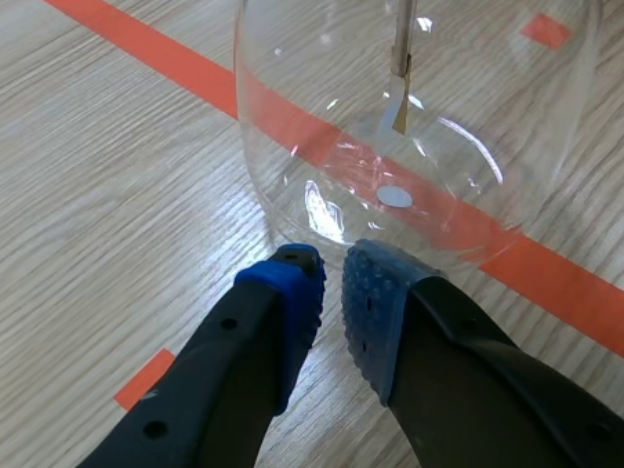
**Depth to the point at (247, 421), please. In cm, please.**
8.6

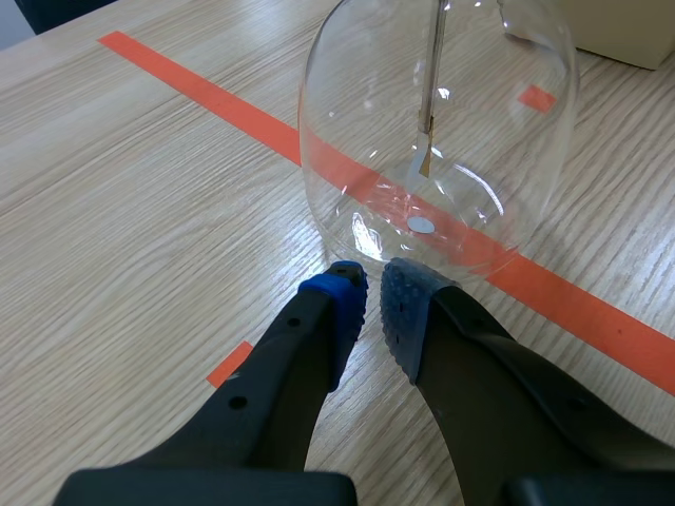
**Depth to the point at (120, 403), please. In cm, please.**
15.1

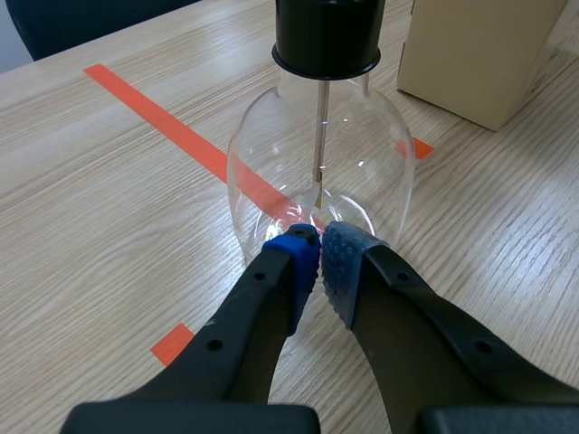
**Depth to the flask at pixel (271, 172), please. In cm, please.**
14.5

